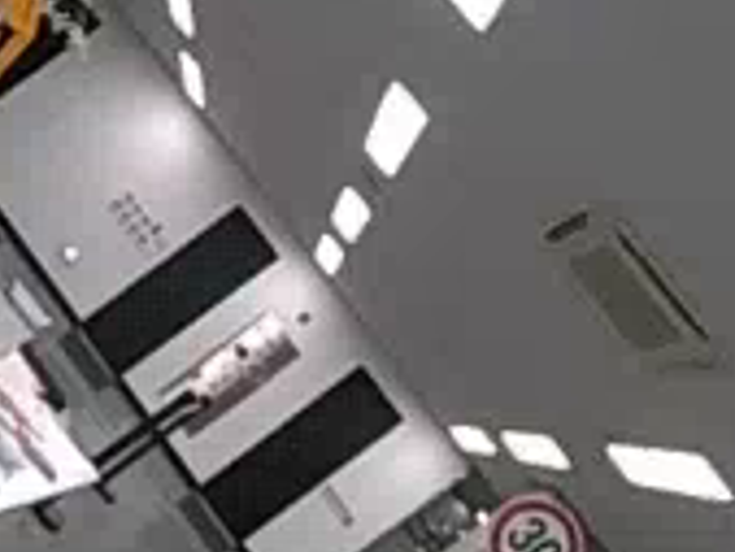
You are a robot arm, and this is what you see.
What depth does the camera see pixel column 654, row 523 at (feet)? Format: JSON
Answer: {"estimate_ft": 21.0}
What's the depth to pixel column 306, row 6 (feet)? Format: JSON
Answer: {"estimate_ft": 17.9}
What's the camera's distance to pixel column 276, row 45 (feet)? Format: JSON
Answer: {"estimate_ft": 20.9}
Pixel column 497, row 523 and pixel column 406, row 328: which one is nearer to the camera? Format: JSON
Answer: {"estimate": "pixel column 497, row 523"}
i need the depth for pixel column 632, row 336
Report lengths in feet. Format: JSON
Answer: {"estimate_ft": 15.0}
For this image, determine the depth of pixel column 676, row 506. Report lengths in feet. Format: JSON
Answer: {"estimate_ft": 19.0}
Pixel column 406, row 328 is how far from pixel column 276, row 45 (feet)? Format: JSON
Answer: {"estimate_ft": 10.3}
